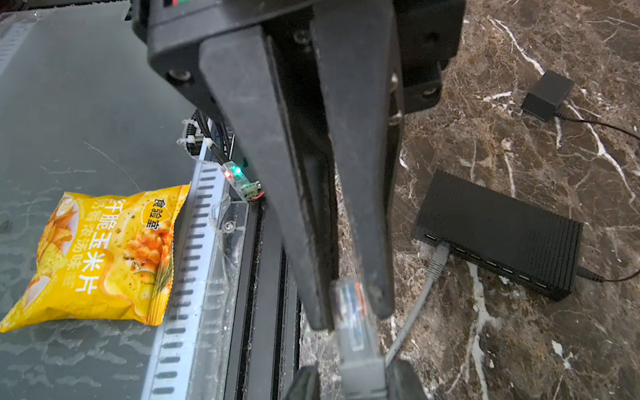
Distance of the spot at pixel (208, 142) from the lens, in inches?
15 in, roughly.
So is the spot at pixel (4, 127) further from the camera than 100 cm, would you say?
nope
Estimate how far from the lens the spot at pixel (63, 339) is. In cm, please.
Close to 32 cm.
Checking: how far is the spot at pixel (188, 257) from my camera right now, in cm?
It's 34 cm away.
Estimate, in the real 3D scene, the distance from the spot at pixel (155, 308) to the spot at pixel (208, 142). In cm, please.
They're about 17 cm apart.
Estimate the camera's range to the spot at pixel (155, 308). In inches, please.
Close to 12 in.
